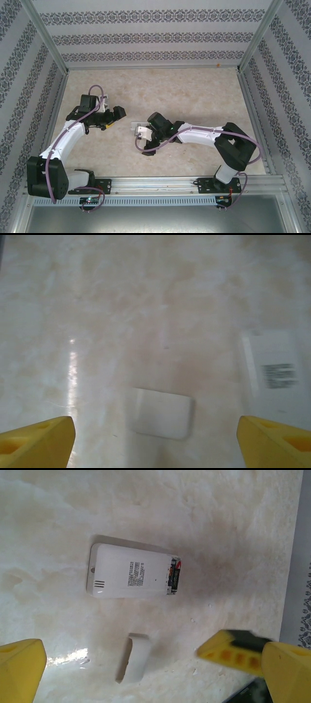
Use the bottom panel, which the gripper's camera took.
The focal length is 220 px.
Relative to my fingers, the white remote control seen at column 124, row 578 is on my left.
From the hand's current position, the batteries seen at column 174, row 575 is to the right.
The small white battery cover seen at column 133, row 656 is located 18.7 cm from the end effector's fingertips.
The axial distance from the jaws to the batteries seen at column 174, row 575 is 18.1 cm.
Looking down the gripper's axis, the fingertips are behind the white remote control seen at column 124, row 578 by 12.8 cm.
